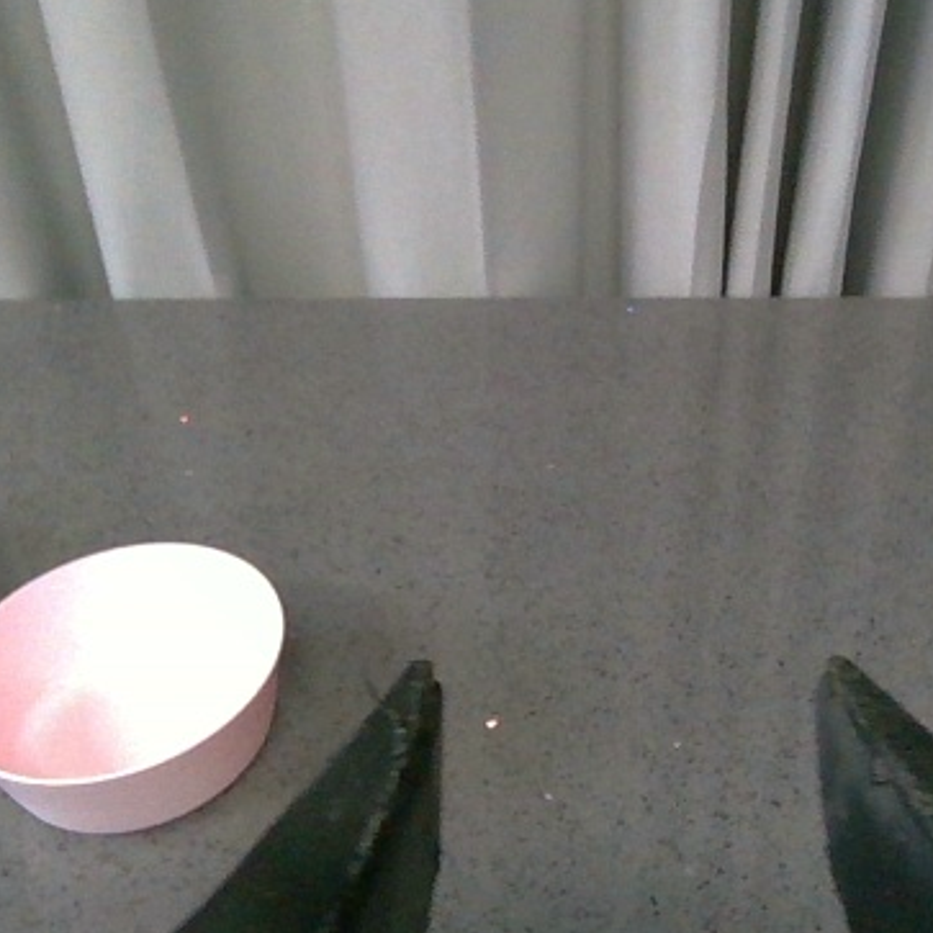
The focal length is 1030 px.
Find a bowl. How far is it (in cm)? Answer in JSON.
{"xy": [114, 690], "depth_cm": 41.5}
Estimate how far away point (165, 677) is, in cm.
42.2
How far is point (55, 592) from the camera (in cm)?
40.9
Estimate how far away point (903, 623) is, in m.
0.449
